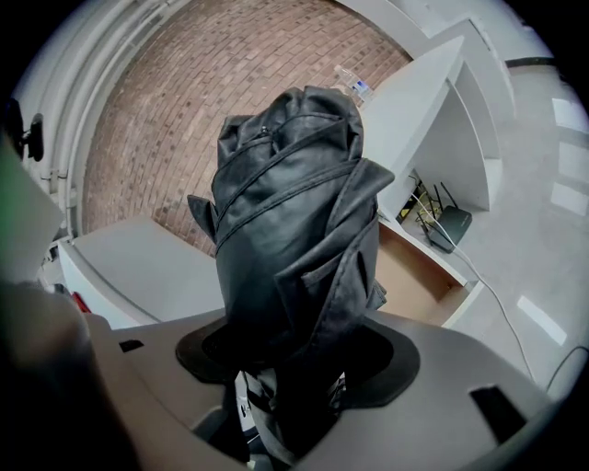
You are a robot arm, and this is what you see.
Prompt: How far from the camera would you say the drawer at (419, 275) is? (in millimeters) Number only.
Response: 282

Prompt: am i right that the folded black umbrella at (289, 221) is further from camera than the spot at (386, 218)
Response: no

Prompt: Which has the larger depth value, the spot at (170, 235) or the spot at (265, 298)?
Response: spot at (170, 235)

